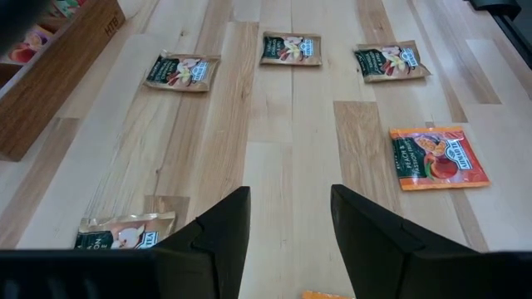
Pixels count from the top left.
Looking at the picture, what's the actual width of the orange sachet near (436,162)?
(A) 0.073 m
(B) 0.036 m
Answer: (A)
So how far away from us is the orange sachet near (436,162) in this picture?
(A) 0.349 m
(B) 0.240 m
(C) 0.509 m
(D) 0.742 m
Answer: (B)
